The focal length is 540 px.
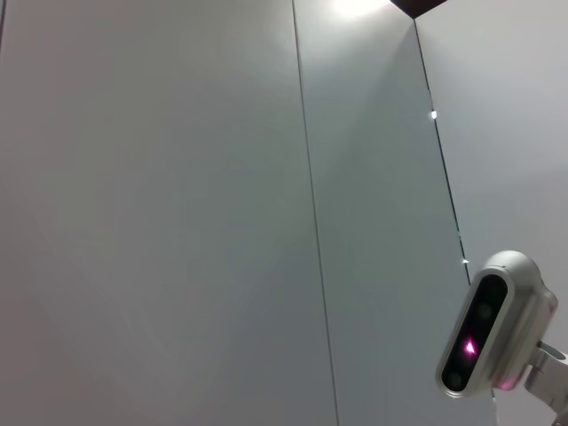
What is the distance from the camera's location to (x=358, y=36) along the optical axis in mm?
897

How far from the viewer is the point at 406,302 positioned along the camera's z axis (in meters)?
0.78

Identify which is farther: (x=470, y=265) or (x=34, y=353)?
(x=470, y=265)

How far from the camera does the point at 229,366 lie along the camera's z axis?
528 millimetres

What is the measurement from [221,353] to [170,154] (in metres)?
0.21

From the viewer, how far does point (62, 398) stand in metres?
0.41

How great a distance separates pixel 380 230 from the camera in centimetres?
78.1

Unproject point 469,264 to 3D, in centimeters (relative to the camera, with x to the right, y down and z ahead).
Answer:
(33.0, 8.5, 93.6)

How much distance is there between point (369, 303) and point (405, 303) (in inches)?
3.26

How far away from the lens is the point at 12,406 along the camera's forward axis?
0.39 m

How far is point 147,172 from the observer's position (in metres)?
0.53

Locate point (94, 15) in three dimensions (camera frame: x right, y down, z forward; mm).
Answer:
(-182, -199, 543)

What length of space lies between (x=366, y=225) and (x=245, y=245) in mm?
236

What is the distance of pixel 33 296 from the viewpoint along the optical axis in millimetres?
423

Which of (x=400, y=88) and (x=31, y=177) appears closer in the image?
(x=31, y=177)

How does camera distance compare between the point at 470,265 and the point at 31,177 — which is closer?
the point at 31,177

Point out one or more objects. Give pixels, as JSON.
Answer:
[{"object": "mount", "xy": [547, 378]}]

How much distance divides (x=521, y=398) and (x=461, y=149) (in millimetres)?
429
